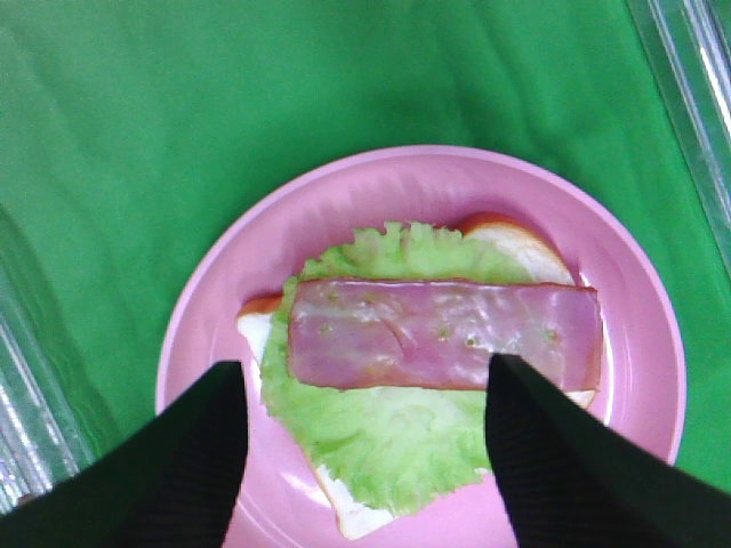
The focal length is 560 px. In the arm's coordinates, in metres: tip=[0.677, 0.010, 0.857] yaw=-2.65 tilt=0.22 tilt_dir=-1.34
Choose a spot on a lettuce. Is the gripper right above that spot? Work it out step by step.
Lettuce: pixel (402, 445)
Going straight down, the gripper lands at: (343, 293)
Error right in the image ≈ 0.025 m
Error up in the image ≈ -0.063 m
Image right, in the arm's axes = (cos(yaw), sin(yaw)) = (cos(-2.65), sin(-2.65)) = (-0.882, -0.472)
Image up, in the arm's axes = (-sin(yaw), cos(yaw)) = (0.472, -0.882)
Move = error right × image right + error up × image up = 0.025 × (-0.882, -0.472) + (-0.063) × (0.472, -0.882) = (-0.052, 0.044) m
New position = tip + move = (0.677, 0.010) + (-0.052, 0.044) = (0.625, 0.054) m
Distance to move = √((-0.052)² + 0.044²) = 0.068 m
Lined up (within 0.02 m)? 0.068 ≥ 0.02, so no
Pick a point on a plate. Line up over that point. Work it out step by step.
Plate: pixel (430, 183)
Going straight down, the gripper lands at: (343, 293)
Error right in the image ≈ 0.035 m
Error up in the image ≈ 0.042 m
Image right, in the arm's axes = (cos(yaw), sin(yaw)) = (cos(-2.65), sin(-2.65)) = (-0.882, -0.472)
Image up, in the arm's axes = (-sin(yaw), cos(yaw)) = (0.472, -0.882)
Move = error right × image right + error up × image up = 0.035 × (-0.882, -0.472) + 0.042 × (0.472, -0.882) = (-0.011, -0.054) m
New position = tip + move = (0.677, 0.010) + (-0.011, -0.054) = (0.666, -0.044) m
Distance to move = √((-0.011)² + (-0.054)²) = 0.055 m
Lined up before moving (within 0.02 m)? 0.055 ≥ 0.02, so no
